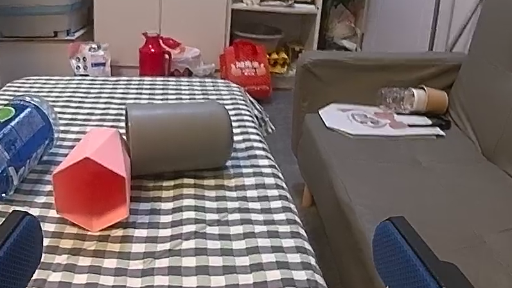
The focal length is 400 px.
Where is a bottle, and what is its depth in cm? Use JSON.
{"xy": [16, 137], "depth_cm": 33.7}
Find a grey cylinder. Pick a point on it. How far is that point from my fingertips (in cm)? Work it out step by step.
Where the fingertips would meet: at (213, 210), depth ≈ 12.9 cm
Grey cylinder: at (191, 134), depth ≈ 37.3 cm
Forward = object depth − fingertip depth = 37.3 − 12.9 = 24.4 cm
Right of the fingertips ≈ -1.9 cm
Down from the fingertips ≈ -0.5 cm
Distance = √(forward² + right² + down²) = √(24.4² + (-1.9)² + (-0.5)²) = 24.5 cm
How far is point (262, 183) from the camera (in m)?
0.385
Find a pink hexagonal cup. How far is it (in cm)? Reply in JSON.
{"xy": [94, 175], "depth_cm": 29.5}
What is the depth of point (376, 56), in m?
1.095
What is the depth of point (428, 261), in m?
0.076
